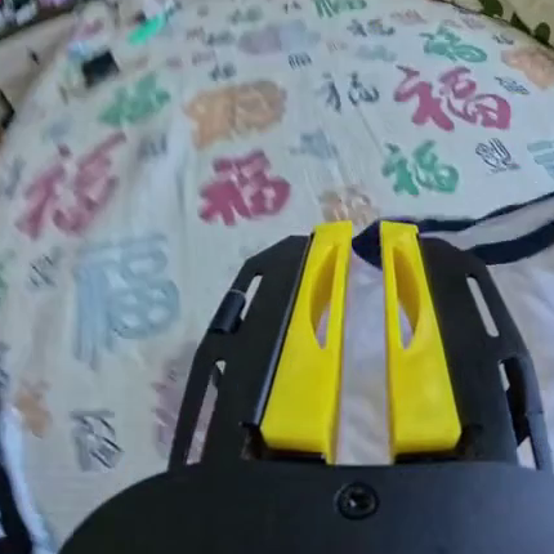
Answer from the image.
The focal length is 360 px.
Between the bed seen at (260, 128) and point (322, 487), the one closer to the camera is point (322, 487).
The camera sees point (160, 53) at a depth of ninety centimetres.
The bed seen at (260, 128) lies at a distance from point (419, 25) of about sixty-three centimetres.
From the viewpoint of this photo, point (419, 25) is eighty-one centimetres away.
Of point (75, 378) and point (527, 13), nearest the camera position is point (75, 378).
